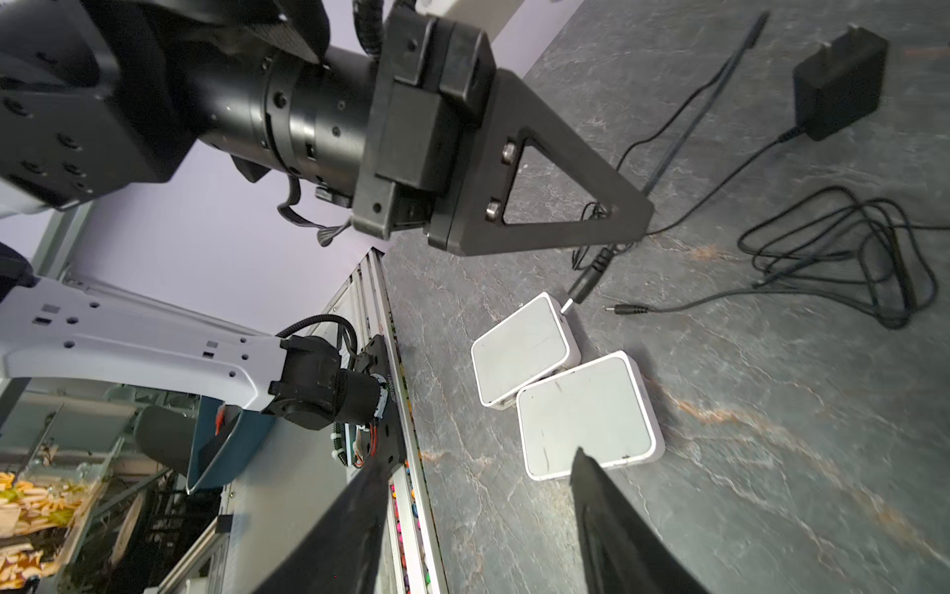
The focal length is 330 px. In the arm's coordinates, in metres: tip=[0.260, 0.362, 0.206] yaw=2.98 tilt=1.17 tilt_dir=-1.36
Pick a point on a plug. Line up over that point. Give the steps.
Plug: at (839, 77)
Where the gripper would land: (668, 493)
Error right in the image ≈ 0.168 m
Error up in the image ≈ 0.198 m
Image right, in the arm's axes = (cos(yaw), sin(yaw)) = (cos(2.98), sin(2.98)) = (-0.987, 0.161)
Image up, in the arm's axes = (-sin(yaw), cos(yaw)) = (-0.161, -0.987)
Move = error right × image right + error up × image up = 0.168 × (-0.987, 0.161) + 0.198 × (-0.161, -0.987) = (-0.198, -0.168) m
New position = tip + move = (0.260, 0.362) + (-0.198, -0.168) = (0.062, 0.194) m
Distance to move = √((-0.198)² + (-0.168)²) = 0.260 m
Lined up already (within 0.02 m)? 0.260 ≥ 0.02, so no
